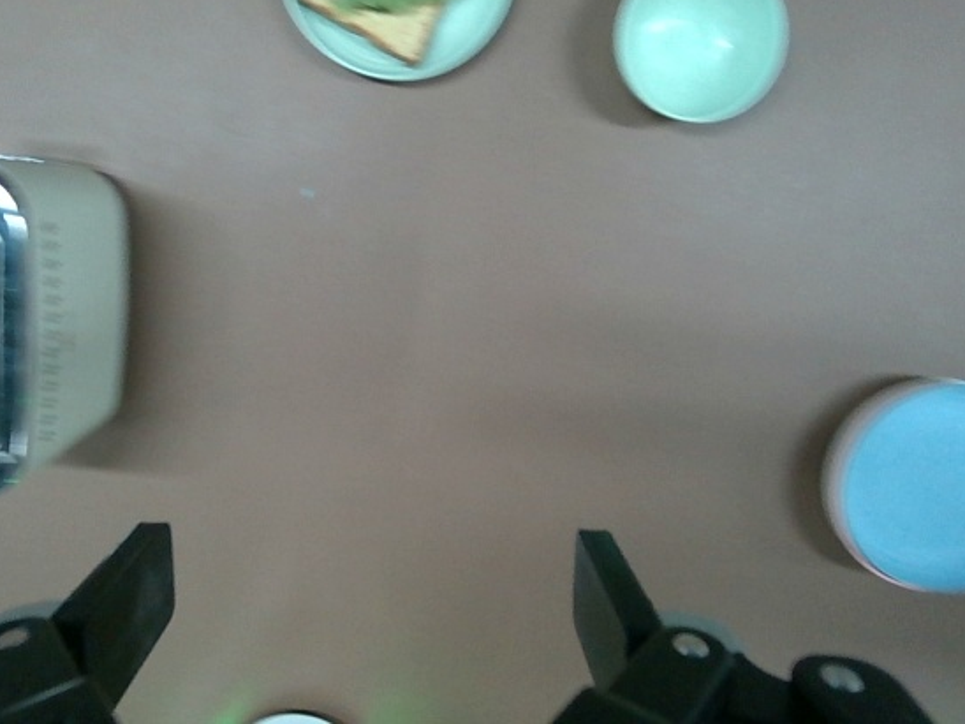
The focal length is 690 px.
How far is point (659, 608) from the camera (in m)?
0.69
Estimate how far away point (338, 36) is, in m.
0.60
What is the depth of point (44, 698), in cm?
8.5
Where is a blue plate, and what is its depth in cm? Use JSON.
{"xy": [898, 476], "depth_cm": 63.9}
